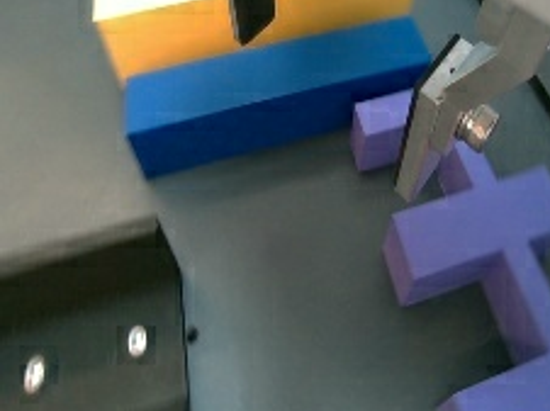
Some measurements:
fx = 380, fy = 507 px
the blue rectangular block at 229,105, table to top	3.6 cm
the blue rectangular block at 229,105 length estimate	19.3 cm
